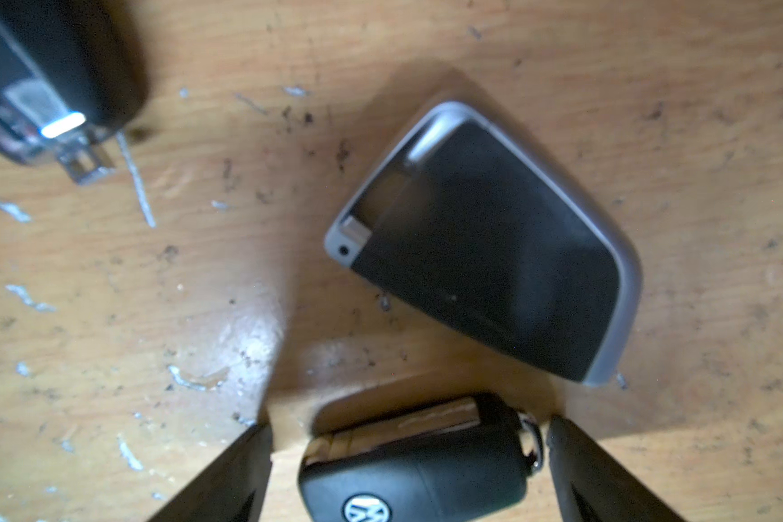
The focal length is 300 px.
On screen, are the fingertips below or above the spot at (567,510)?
Above
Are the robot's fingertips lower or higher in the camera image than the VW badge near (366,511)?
Higher
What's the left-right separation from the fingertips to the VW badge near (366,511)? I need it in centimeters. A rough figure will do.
1 cm left
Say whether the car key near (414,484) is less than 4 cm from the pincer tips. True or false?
True
